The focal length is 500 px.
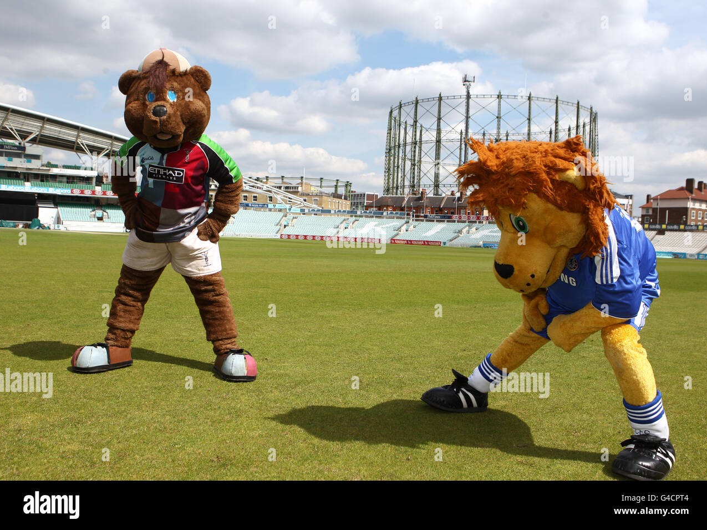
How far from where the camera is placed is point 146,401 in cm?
377

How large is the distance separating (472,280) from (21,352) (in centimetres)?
1168

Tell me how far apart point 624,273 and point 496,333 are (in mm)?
3965

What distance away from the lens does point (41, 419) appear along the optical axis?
3296 mm

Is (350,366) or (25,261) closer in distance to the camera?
(350,366)

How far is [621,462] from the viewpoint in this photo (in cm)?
293

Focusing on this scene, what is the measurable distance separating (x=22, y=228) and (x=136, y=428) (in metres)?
54.1

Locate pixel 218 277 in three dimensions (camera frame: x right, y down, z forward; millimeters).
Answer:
(-1307, 121, 4831)

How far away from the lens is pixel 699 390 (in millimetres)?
4546

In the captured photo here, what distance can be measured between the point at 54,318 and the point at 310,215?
197 ft

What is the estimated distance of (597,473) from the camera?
2.90 meters

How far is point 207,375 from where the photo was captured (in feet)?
15.0

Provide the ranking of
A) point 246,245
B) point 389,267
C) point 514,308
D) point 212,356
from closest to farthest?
point 212,356 < point 514,308 < point 389,267 < point 246,245

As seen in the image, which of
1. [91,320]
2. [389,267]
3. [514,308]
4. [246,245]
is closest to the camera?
[91,320]

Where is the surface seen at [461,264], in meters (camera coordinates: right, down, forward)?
(4.82, -0.04, 22.13)

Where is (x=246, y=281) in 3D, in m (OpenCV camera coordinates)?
(-2.59, 0.40, 12.04)

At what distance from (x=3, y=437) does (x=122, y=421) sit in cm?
65

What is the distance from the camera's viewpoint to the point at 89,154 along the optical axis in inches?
2591

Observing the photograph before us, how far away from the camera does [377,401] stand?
4007 millimetres

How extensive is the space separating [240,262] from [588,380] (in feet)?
47.8

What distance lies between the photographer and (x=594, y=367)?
17.2 feet

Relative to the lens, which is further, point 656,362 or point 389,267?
point 389,267

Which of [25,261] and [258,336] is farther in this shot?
[25,261]
